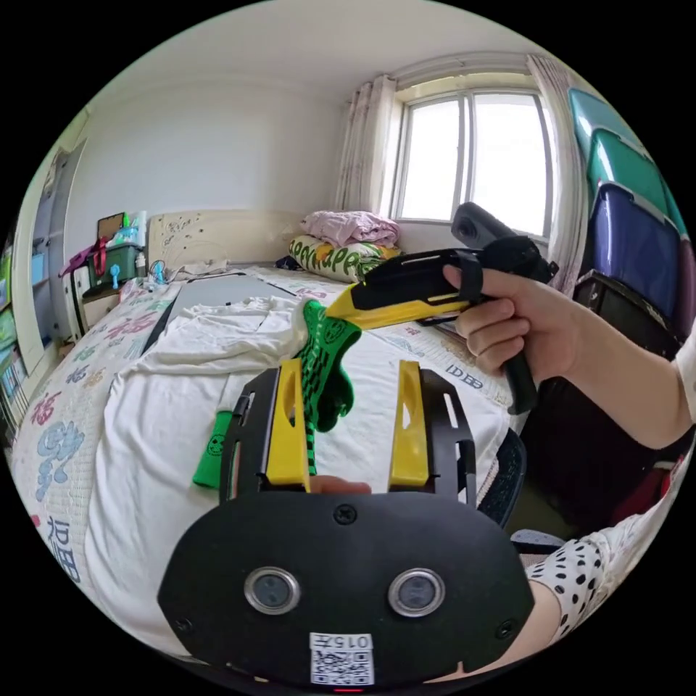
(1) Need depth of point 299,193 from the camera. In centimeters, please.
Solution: 216 centimetres
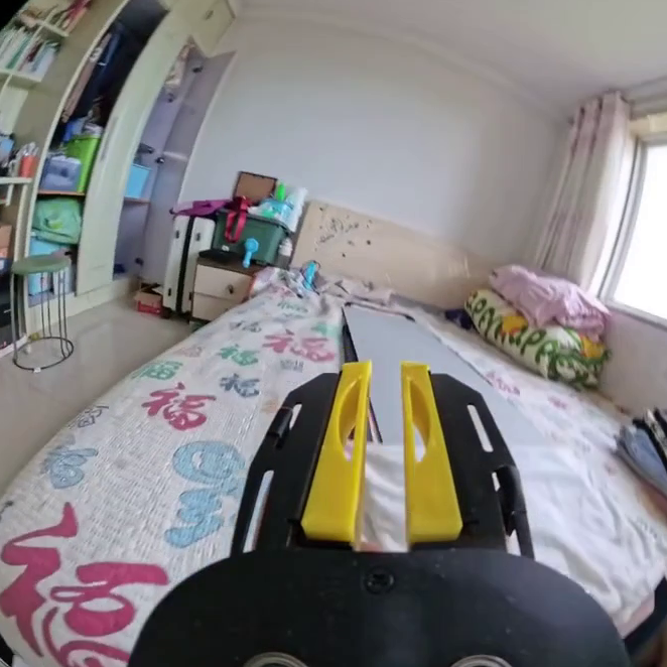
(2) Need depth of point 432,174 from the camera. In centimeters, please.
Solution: 248 centimetres
